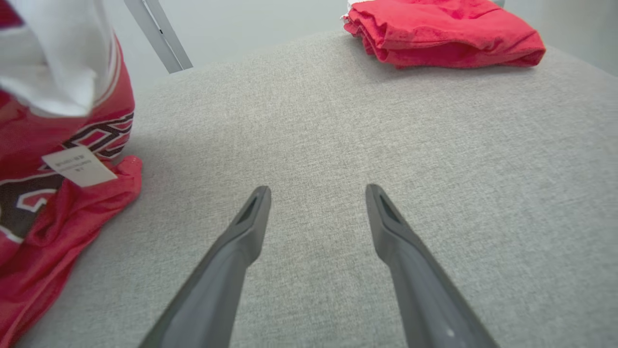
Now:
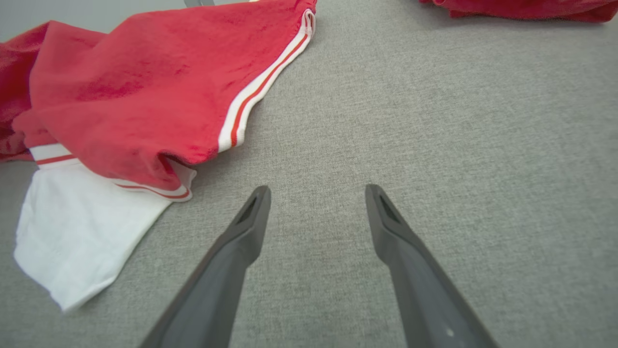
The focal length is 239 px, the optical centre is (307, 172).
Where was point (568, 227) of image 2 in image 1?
[506, 285]
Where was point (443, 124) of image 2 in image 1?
[389, 184]
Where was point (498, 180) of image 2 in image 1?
[441, 240]
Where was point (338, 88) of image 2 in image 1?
[293, 149]
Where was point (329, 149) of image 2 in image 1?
[284, 216]
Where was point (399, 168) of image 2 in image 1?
[349, 233]
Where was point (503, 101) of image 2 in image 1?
[443, 156]
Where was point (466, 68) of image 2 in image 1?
[409, 123]
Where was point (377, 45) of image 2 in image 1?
[329, 101]
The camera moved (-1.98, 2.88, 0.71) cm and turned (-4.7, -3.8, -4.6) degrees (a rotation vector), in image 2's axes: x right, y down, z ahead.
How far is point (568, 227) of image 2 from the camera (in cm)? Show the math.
Same point in image 1: (506, 285)
Lens distortion: too large to triangulate
Estimated depth ≈ 10.3 cm
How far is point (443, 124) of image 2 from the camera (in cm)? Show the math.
Same point in image 1: (389, 184)
Lens distortion: small
Corrected for the turn = (389, 184) rotated by (4.7, 3.8, 4.6) degrees = (406, 172)
Shift in y = 172 − 124 = 48 px
Pixels from centre = 172 − 172 = 0 px
Depth = (focal length × move down − pixels from centre × move ahead) / shift = (239 × 2.88 − 0 × 0.71) / 48 = (688.32 − 0) / 48 = 688.32 / 48 = 14.3 cm
